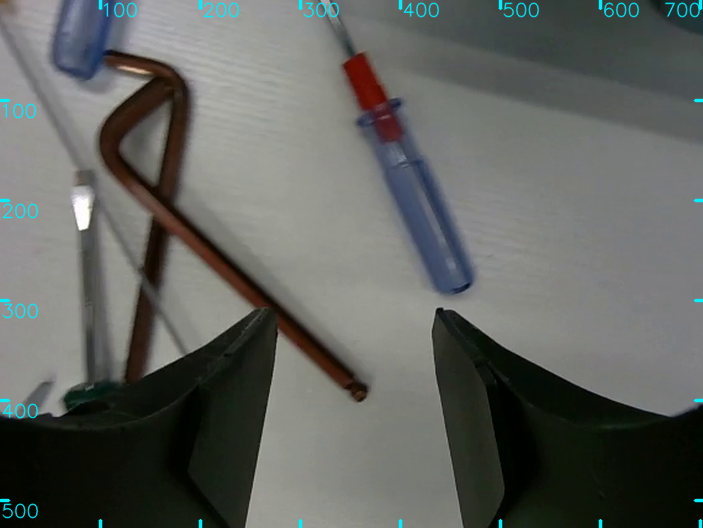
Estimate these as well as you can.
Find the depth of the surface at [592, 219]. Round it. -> 25 cm
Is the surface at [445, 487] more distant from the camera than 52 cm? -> no
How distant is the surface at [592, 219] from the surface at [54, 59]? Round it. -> 27 cm
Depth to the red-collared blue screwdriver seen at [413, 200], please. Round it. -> 23 cm
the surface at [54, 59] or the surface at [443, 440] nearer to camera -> the surface at [54, 59]
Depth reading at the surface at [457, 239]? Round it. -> 24 cm
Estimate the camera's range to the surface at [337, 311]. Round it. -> 24 cm
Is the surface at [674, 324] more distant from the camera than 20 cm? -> yes
